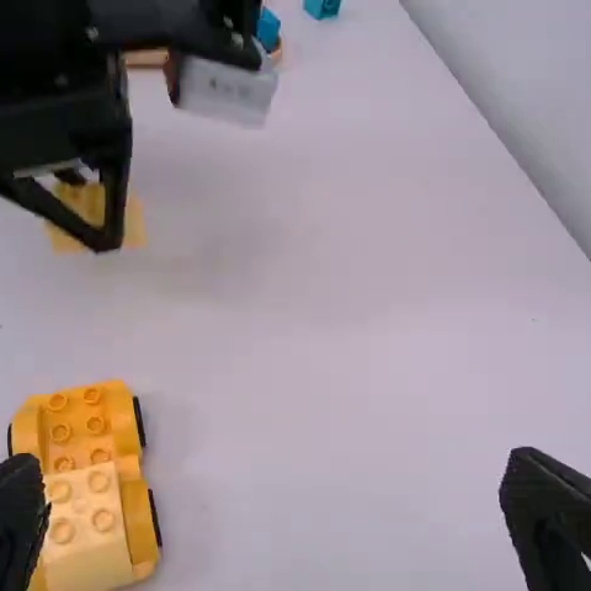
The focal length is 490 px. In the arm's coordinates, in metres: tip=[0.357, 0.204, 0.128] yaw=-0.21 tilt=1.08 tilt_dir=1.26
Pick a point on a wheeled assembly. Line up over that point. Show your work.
Wheeled assembly: at (96, 493)
Where the gripper would land: (216, 575)
Offset right in the picture: about -0.055 m
Offset up in the picture: about 0.026 m
Picture right, in the arm's axes = (cos(yaw), sin(yaw)) = (cos(-0.21), sin(-0.21)) = (0.978, -0.208)
Picture up, in the arm's axes = (-sin(yaw), cos(yaw)) = (0.208, 0.978)
Move = offset right * picture right + offset up * picture up = -0.055 * (0.978, -0.208) + 0.026 * (0.208, 0.978) = (-0.048, 0.037) m
Goal = tip + move = (0.357, 0.204) + (-0.048, 0.037) = (0.309, 0.241) m
Distance to move = sqrt((-0.048)^2 + 0.037^2) = 0.061 m
Already lined up (within 0.02 m)? 0.061 >= 0.02, so no
